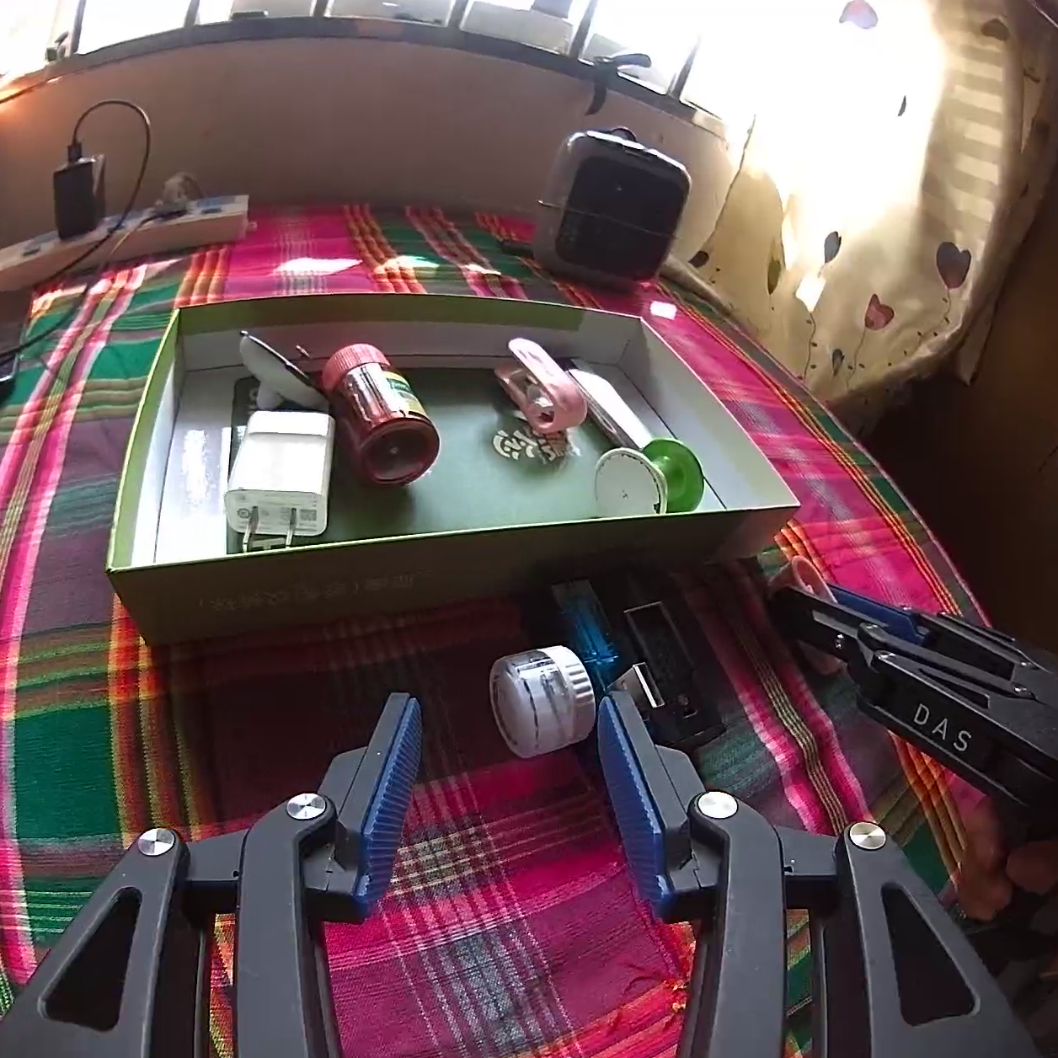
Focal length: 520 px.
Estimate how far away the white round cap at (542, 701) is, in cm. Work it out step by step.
Actual size ≈ 2.7 cm
Edge pixels: (530, 650), (555, 751)
Size in pixels = sqrt((555 - 530)^2 + (751 - 650)^2) = 104 px
Distance from the camera = focal length * actual size / size in pixels = 520 * 2.7 / 104 = 13.5 cm
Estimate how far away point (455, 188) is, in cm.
45.3
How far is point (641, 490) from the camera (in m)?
0.180
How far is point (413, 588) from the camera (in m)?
0.144
